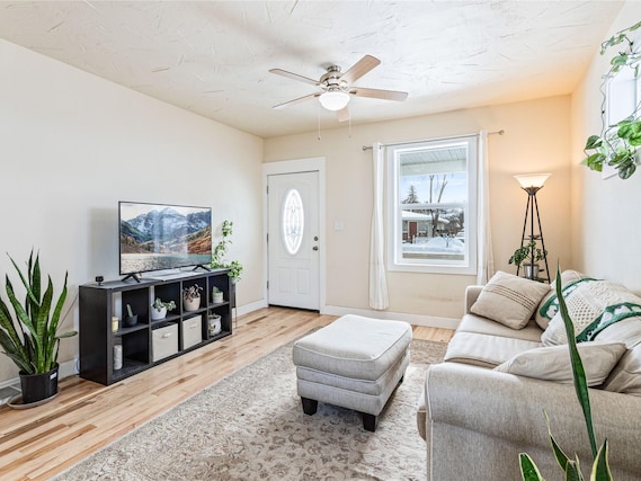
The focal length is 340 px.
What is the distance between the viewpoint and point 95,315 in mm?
2635

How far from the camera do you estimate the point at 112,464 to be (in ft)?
5.63

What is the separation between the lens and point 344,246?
4543 millimetres

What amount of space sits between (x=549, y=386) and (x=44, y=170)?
340 cm

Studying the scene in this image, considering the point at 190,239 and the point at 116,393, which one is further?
the point at 190,239

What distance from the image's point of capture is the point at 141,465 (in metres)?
1.71

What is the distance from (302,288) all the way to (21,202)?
10.5 feet

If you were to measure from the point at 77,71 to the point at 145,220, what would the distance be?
131cm

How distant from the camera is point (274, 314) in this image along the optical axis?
466cm

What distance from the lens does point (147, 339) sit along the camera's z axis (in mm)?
2939

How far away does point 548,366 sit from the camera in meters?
1.18

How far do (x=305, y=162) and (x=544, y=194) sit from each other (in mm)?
2847

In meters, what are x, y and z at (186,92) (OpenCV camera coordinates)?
(-1.31, -1.44, 3.34)

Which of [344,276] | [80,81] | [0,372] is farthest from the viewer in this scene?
[344,276]

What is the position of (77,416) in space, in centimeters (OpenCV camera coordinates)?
(-154, 111, 217)

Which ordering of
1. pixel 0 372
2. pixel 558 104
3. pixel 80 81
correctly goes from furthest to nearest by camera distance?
pixel 558 104 > pixel 80 81 > pixel 0 372

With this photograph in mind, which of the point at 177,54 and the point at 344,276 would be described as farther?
the point at 344,276

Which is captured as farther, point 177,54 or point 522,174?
point 522,174

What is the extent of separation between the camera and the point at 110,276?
310 centimetres

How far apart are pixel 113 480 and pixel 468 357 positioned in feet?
6.09

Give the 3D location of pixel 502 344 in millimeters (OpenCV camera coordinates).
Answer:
(1102, 626, 2069)

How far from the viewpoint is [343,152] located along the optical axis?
4.50 m

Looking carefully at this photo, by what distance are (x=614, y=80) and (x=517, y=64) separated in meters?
0.84
